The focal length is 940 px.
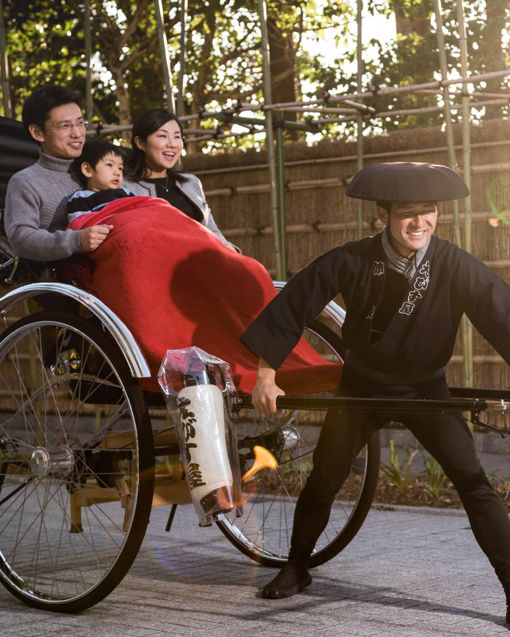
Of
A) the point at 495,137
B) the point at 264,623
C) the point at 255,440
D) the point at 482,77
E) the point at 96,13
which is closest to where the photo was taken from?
the point at 264,623

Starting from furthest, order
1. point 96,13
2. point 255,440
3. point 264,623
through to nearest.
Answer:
point 96,13
point 255,440
point 264,623

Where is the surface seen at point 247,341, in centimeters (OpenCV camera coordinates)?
(-3, 8, 321)

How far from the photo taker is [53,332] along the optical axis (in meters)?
4.02

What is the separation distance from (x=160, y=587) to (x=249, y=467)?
86 centimetres

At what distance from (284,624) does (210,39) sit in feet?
36.5

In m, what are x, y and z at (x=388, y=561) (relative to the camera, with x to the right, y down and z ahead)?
(0.58, 1.06, 4.10)

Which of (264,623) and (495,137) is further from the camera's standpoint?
(495,137)

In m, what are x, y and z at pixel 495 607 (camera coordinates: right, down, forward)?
(0.84, 1.01, 3.31)

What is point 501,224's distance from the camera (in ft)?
23.1

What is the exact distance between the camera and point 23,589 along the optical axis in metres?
3.57

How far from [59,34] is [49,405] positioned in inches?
266

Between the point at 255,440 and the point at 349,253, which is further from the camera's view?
the point at 255,440

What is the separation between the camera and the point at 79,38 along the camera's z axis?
13376 millimetres

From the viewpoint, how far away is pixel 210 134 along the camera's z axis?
25.4ft

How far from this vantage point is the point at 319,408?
2.98m

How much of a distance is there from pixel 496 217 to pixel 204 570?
3.96m

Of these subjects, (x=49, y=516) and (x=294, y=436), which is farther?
(x=49, y=516)

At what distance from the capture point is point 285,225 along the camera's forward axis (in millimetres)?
7659

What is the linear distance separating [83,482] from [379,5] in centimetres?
974

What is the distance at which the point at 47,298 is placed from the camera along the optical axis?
389 centimetres

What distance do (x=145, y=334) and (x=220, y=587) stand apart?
43.3 inches

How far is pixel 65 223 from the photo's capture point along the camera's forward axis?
4079 millimetres
